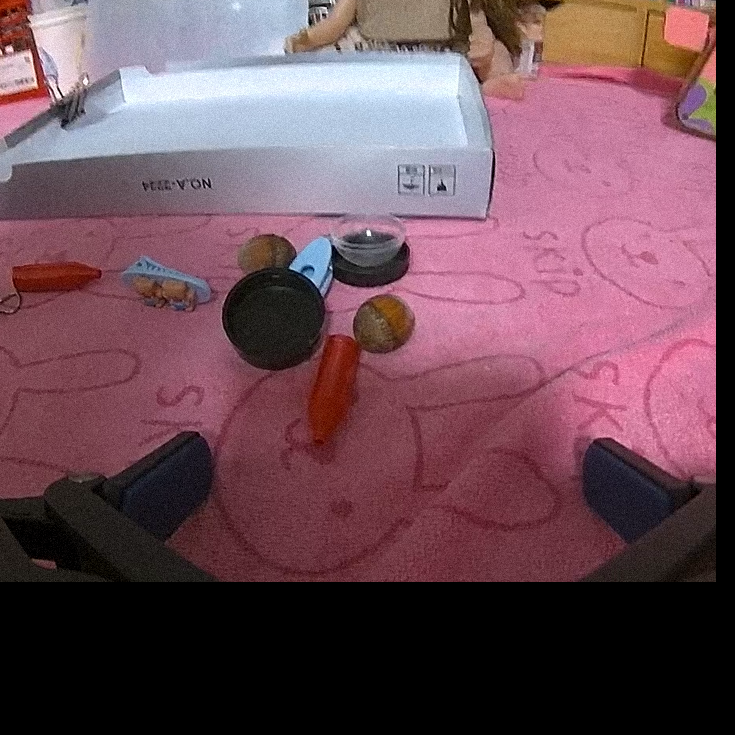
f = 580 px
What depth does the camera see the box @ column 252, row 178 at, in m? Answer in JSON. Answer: {"result_m": 0.272}
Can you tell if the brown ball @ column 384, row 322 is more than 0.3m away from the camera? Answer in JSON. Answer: {"result": false}
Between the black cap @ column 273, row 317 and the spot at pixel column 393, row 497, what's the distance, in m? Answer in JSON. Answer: {"result_m": 0.074}
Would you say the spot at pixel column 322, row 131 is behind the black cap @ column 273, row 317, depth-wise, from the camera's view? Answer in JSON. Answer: {"result": true}
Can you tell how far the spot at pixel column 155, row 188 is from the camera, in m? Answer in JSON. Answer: {"result_m": 0.278}
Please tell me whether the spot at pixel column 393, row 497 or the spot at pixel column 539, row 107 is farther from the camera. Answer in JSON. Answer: {"result": "spot at pixel column 539, row 107"}
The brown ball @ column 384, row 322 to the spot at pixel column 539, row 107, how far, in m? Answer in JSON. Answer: {"result_m": 0.329}
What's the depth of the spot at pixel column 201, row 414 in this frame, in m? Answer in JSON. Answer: {"result_m": 0.176}
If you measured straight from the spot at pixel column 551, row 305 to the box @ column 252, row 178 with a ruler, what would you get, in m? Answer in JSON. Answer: {"result_m": 0.147}
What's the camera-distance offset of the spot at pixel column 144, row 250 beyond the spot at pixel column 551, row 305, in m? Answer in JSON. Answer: {"result_m": 0.041}
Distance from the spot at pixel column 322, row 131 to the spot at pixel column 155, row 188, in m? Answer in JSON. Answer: {"result_m": 0.140}
